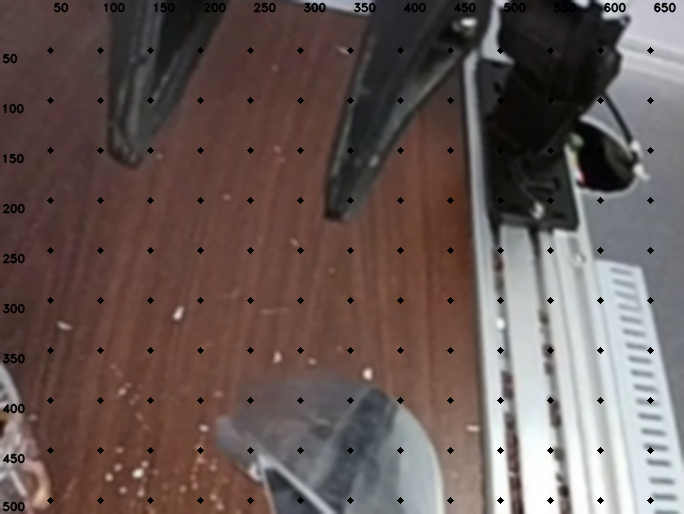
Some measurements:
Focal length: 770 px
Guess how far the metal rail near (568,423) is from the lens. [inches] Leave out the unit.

17.5

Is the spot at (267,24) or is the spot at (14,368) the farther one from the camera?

spot at (267,24)

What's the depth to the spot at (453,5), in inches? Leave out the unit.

6.6

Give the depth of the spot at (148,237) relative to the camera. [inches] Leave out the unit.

19.1

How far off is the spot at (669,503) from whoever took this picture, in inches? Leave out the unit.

16.4

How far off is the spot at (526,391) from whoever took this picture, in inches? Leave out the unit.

17.9

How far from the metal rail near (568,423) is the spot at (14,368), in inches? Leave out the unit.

12.7

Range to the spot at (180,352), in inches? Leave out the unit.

17.1

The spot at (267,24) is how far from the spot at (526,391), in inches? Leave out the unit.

15.5

